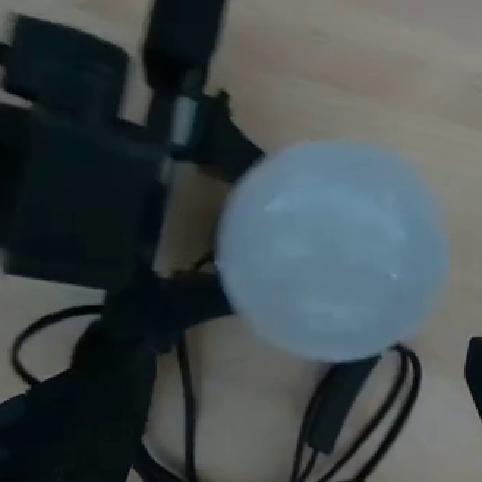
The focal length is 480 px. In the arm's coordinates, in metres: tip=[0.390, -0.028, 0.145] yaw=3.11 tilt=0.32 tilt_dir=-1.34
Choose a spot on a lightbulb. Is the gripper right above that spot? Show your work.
Lightbulb: pixel (331, 243)
Going straight down, the gripper lands at: (312, 335)
Error right in the image ~ 0.005 m
Error up in the image ~ 0.024 m
Image right, in the arm's axes = (cos(yaw), sin(yaw)) = (cos(3.11), sin(3.11)) = (-1.000, 0.032)
Image up, in the arm's axes = (-sin(yaw), cos(yaw)) = (-0.032, -1.000)
Move = error right * image right + error up * image up = 0.005 * (-1.000, 0.032) + 0.024 * (-0.032, -1.000) = (-0.006, -0.024) m
Target = tip + move = (0.390, -0.028) + (-0.006, -0.024) = (0.384, -0.052) m
Distance to move = sqrt((-0.006)**2 + (-0.024)**2) = 0.025 m
Lined up (within 0.02 m)? 0.025 >= 0.02, so no
